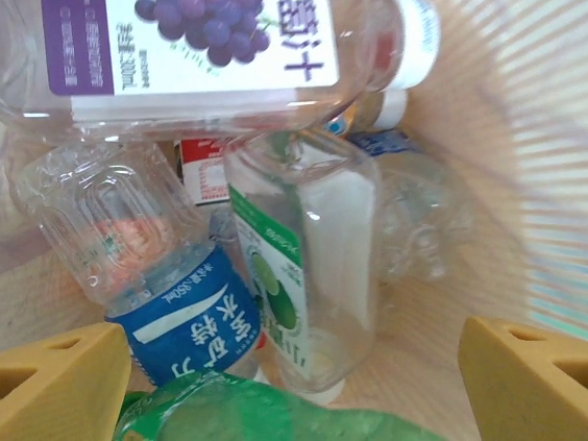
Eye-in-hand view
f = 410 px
Query: To slide the green-and-white label at [279, 283] away from the blue label at [170, 300], which way do I push it, right or left, from the camera's view?
(1) left (2) right
Result: 2
Query: Approaching the green-and-white label at [279, 283] to sweep it over to the blue label at [170, 300]: come at it from the left or right, in camera terms?
(1) right (2) left
Result: 1
